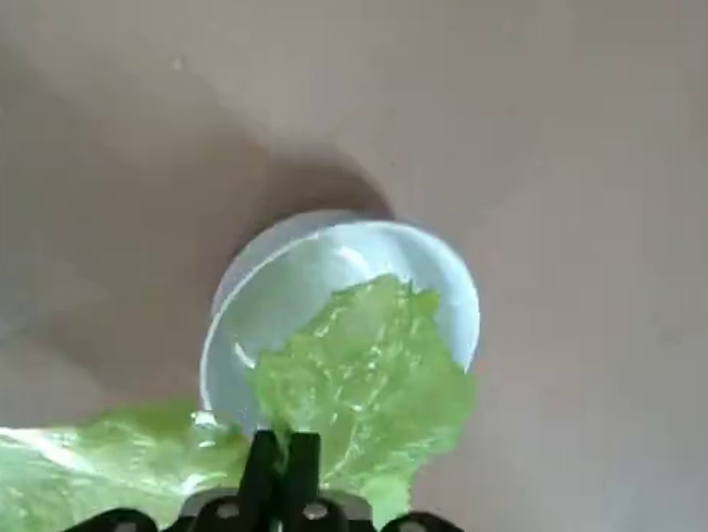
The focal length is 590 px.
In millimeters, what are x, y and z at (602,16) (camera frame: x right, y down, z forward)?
(108, -109, 264)

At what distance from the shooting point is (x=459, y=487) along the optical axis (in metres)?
0.370

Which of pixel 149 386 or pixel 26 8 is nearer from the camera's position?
pixel 26 8

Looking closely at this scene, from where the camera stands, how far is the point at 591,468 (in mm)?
412

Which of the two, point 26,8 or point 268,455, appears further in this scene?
point 26,8

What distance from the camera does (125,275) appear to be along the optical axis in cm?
23.6

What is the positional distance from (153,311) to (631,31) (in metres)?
0.246

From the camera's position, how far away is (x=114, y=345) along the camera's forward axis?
24.7 centimetres

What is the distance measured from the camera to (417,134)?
0.257 metres

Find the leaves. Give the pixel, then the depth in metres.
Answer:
(366, 380), 0.157 metres

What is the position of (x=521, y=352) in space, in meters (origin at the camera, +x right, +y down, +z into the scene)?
(0.094, 0.049, 0.337)

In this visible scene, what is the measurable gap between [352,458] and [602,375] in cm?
26.7

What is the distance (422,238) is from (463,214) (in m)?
0.054

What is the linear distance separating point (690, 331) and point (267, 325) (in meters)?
0.280

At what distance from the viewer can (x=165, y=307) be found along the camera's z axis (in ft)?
0.812

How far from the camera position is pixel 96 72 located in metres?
0.202

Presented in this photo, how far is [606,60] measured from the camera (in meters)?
0.274
